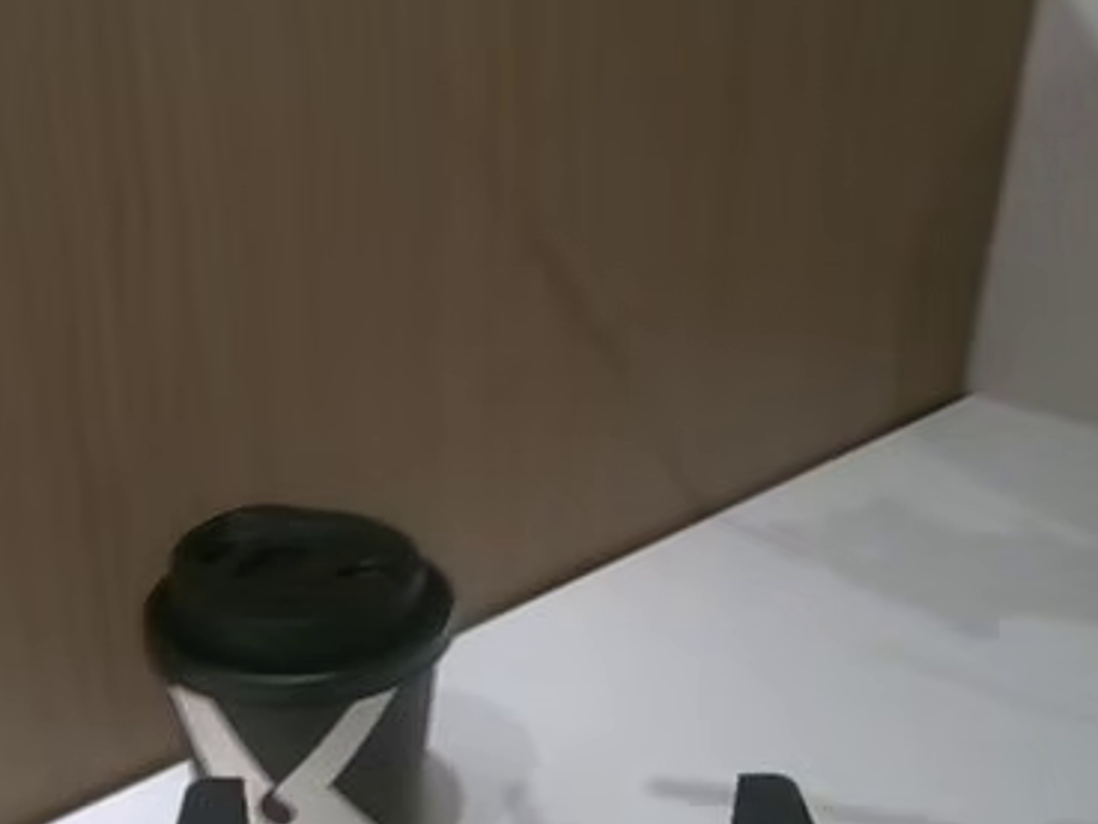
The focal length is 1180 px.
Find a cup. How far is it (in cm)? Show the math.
Position in the image: (305, 718)
Endpoints: (169, 687), (428, 728)
Size in the image = √((428 − 169)² + (728 − 687)²) = 262 px
Actual size ≈ 7.5 cm
Depth = focal length × actual size ÷ size in the image = 1180 × 7.5 ÷ 262 = 33.8 cm
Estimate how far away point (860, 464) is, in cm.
60.9
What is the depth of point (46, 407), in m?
0.344
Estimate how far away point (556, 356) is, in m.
0.468
